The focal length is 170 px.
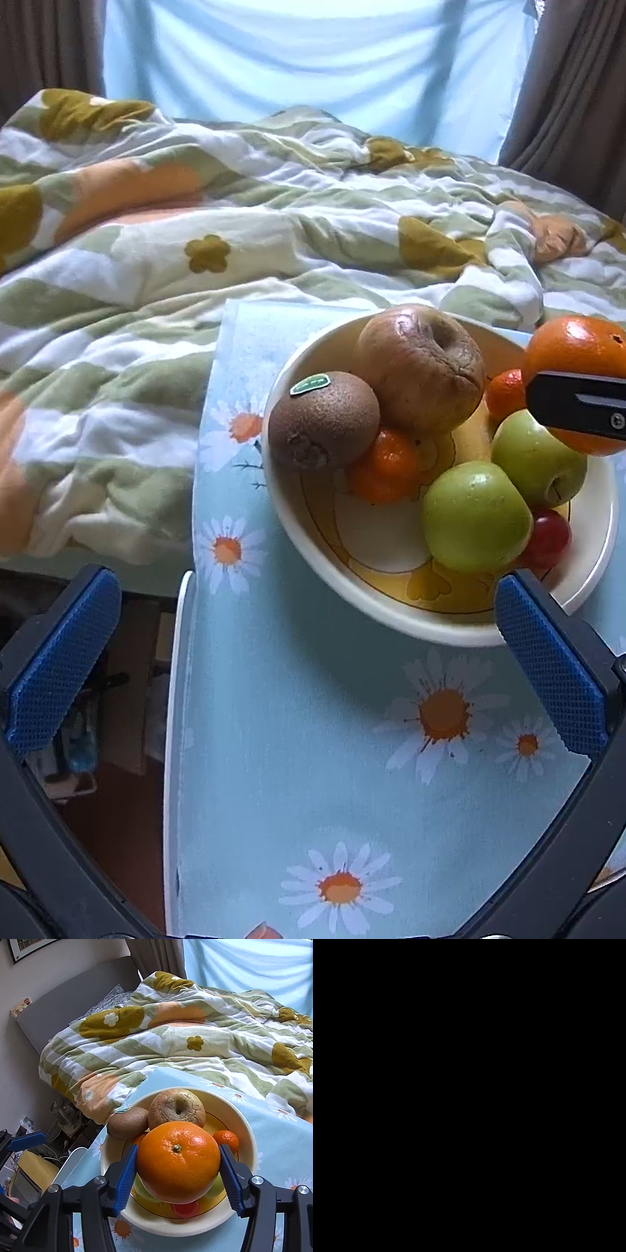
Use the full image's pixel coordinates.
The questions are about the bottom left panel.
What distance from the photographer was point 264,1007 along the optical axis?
2.265ft

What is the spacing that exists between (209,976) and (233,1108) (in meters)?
1.41

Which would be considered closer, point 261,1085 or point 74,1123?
point 261,1085

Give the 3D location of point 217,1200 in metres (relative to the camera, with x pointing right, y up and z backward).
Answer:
(0.070, -0.126, -0.161)

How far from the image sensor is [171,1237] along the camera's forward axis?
15.1 centimetres

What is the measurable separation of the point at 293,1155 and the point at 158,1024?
72.2 cm

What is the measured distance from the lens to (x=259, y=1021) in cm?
67.0

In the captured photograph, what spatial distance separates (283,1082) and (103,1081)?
0.64m

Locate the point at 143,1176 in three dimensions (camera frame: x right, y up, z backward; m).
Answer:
(-0.009, -0.050, -0.095)

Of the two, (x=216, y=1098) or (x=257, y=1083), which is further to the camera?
(x=257, y=1083)

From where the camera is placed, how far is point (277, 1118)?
0.682ft

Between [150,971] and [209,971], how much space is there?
492 mm

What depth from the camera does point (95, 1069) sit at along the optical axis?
27.36 inches

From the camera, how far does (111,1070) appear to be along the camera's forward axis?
67.7 cm

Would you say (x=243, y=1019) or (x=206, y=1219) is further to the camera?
(x=243, y=1019)

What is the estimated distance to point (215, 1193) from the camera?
0.13 m

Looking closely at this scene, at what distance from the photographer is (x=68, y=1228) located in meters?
0.05

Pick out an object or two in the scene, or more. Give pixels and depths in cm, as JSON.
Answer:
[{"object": "cream bowl", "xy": [244, 1134], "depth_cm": 18.0}, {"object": "flowery striped blanket", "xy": [203, 1043], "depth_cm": 58.9}, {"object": "big orange", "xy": [178, 1161], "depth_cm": 8.7}, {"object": "little mandarin", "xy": [227, 1139], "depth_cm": 17.4}, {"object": "kiwi", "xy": [128, 1123], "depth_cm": 20.1}, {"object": "wrinkled brown apple", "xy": [176, 1106], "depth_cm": 19.3}]
